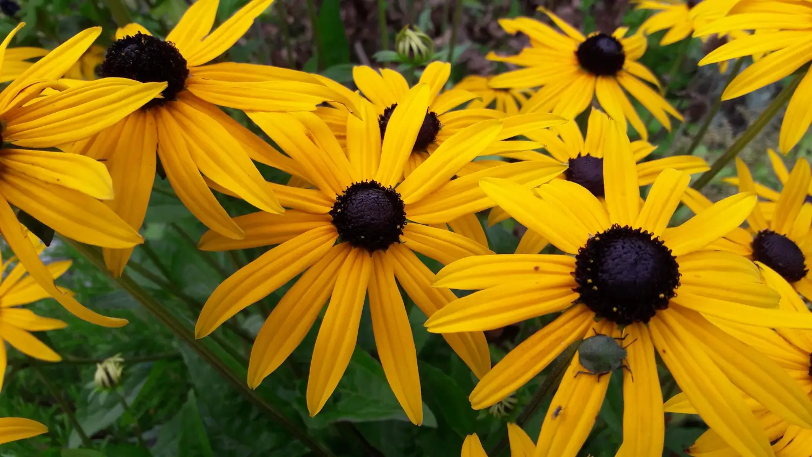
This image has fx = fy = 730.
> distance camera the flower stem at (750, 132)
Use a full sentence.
Measured from the camera, the flower stem at (750, 132) is 17.1 centimeters away.
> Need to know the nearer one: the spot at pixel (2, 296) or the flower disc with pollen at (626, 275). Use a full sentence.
When the spot at pixel (2, 296) and the flower disc with pollen at (626, 275) are compared by distance to the camera, the closer is the flower disc with pollen at (626, 275).
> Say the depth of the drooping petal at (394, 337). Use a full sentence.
Looking through the camera, the drooping petal at (394, 337) is about 13.1 centimeters away.
